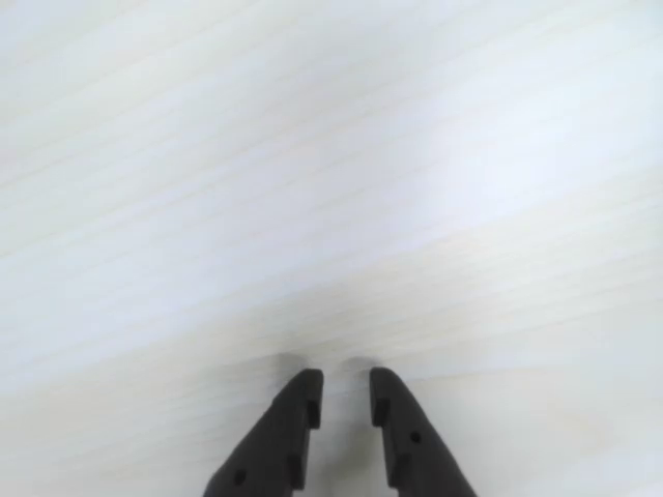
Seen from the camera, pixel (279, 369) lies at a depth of 124 millimetres.
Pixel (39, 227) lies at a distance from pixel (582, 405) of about 197 millimetres.
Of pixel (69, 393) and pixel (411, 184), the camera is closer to pixel (411, 184).
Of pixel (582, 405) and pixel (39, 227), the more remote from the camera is pixel (39, 227).
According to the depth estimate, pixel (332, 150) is 120 millimetres from the camera.
